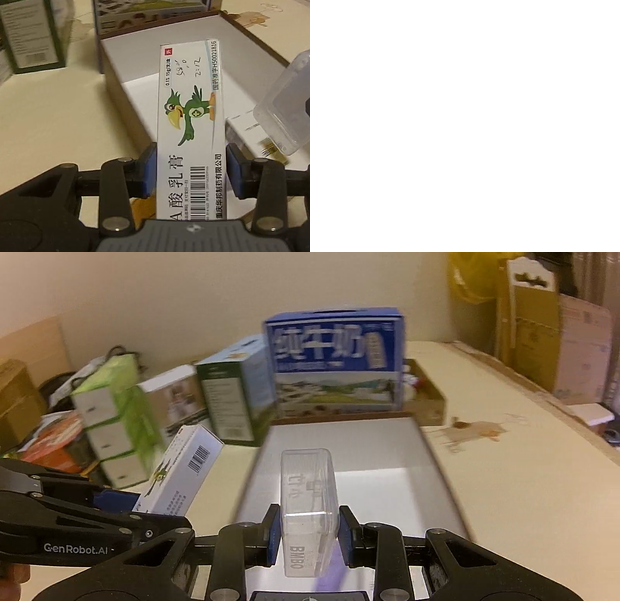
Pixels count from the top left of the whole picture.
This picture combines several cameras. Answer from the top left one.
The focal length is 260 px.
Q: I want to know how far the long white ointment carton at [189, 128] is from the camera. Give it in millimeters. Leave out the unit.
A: 140
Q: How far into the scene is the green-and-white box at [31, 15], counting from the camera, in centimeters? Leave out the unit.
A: 42.9
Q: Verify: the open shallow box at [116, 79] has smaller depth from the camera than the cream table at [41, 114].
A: yes
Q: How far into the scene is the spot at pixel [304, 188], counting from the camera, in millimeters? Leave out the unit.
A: 86
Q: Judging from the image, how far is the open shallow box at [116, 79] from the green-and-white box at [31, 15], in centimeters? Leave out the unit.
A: 24.3
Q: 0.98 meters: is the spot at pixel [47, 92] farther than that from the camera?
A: no
